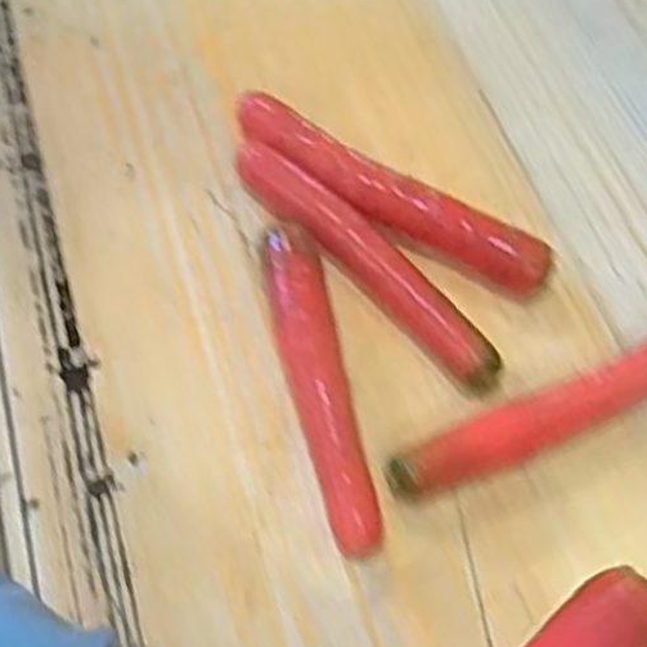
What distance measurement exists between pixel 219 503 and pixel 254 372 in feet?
0.30

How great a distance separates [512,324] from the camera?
0.61 metres

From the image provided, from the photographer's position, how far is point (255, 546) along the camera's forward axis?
521 millimetres

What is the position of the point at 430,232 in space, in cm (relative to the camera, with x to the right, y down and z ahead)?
(6.9, -6.1, 62.2)

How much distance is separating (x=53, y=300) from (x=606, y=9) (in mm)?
524

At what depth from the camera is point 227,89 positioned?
0.70 m

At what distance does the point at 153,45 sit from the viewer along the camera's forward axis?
0.72 m

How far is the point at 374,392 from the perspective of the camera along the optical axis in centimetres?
57.0

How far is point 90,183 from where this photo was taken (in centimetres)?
63.1

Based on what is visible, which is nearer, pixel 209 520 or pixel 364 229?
pixel 209 520

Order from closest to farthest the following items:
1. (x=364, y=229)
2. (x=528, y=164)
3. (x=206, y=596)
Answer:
(x=206, y=596)
(x=364, y=229)
(x=528, y=164)

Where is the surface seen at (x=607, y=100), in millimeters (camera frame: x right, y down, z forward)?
(218, -174, 745)

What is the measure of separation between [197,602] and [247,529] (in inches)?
1.95

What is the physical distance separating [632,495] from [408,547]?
138mm

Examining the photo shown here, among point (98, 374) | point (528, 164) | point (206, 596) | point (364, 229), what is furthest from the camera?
point (528, 164)

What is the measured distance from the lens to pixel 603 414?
0.59m

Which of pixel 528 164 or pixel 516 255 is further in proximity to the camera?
pixel 528 164

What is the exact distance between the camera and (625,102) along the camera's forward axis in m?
0.75

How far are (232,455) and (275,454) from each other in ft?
0.09

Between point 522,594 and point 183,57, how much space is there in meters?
0.46

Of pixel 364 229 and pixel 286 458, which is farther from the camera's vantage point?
pixel 364 229

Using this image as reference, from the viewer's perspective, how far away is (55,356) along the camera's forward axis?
566 mm

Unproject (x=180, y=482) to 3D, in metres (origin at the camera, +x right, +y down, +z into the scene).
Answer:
(-0.085, 0.094, 0.534)
